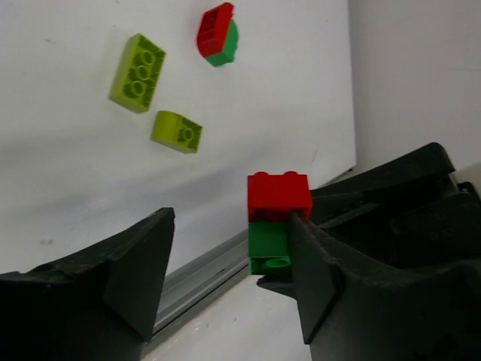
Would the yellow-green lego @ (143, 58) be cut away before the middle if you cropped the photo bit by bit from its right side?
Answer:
no
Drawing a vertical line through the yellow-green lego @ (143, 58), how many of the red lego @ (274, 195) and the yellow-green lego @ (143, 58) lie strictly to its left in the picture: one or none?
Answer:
none
